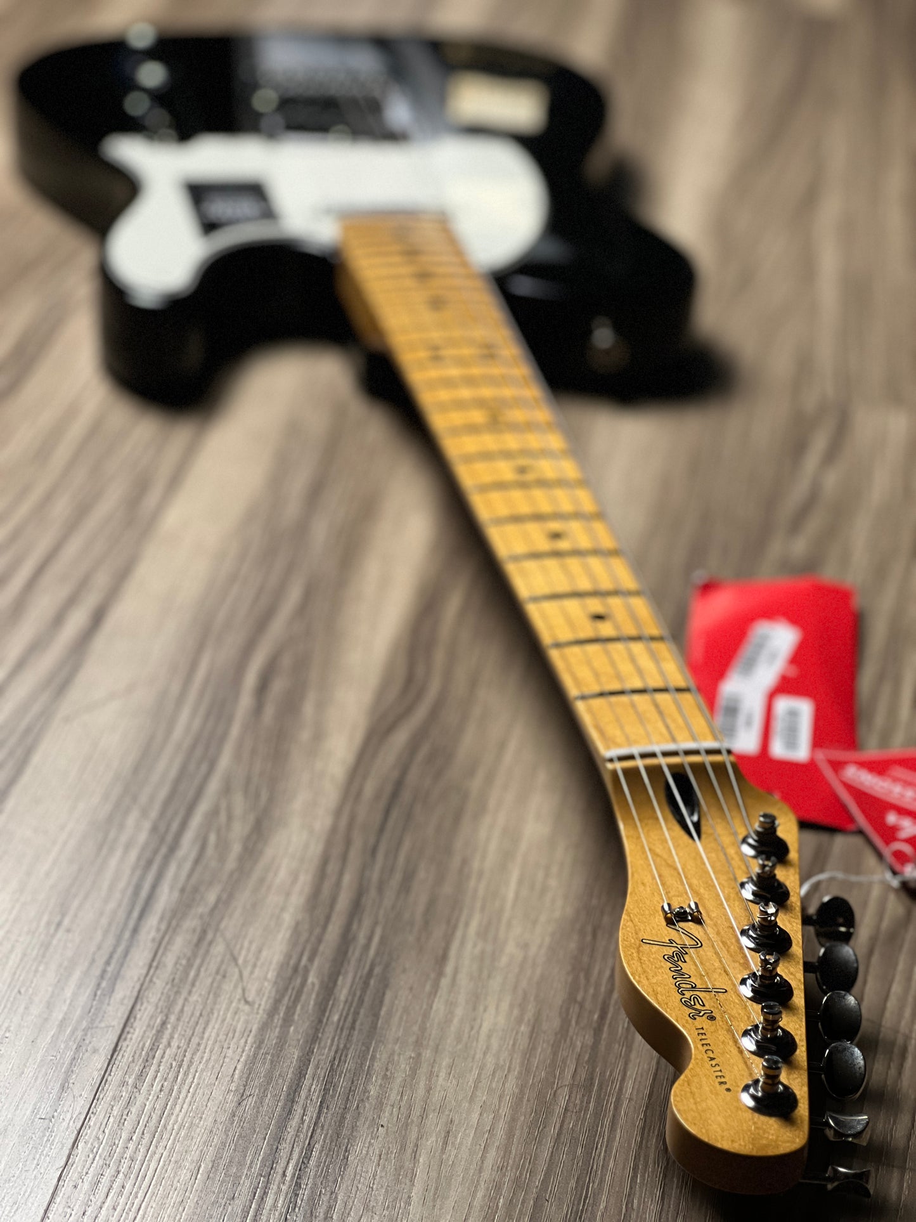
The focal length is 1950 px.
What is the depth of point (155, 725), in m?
0.712
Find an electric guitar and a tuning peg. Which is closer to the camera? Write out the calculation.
Electric guitar: pixel (438, 309), depth ≈ 84.8 cm
Tuning peg: pixel (842, 1181), depth ≈ 58.5 cm
Compare the depths: 58.5 < 84.8
Answer: tuning peg
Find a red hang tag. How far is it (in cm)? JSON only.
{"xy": [780, 682], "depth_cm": 74.4}
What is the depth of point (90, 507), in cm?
79.9
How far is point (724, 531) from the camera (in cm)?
82.0
